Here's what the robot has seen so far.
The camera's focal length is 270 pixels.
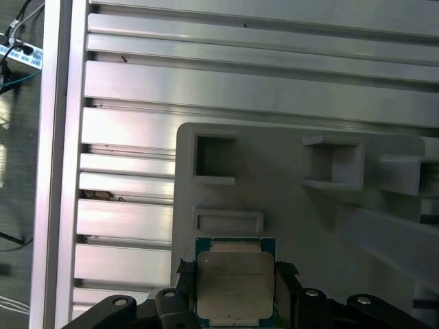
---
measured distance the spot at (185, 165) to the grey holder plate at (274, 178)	7.6 centimetres
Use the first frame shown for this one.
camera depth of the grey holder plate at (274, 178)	23.2 centimetres
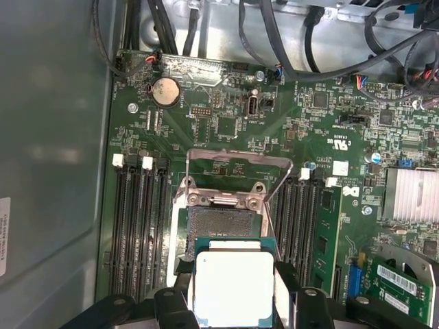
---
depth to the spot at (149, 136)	20.8 centimetres
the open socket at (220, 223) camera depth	21.1 centimetres
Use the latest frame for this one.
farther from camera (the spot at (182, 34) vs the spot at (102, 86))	The spot at (182, 34)
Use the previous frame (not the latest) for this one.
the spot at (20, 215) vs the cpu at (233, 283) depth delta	91.1 centimetres
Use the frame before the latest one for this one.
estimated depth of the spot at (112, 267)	23.9 centimetres
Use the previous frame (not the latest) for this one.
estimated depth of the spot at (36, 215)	23.4 centimetres
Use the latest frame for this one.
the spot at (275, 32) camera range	15.7 centimetres
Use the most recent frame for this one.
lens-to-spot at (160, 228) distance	20.8 centimetres
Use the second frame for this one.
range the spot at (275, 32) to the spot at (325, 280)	17.1 centimetres
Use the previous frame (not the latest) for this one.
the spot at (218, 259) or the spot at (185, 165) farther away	The spot at (185, 165)
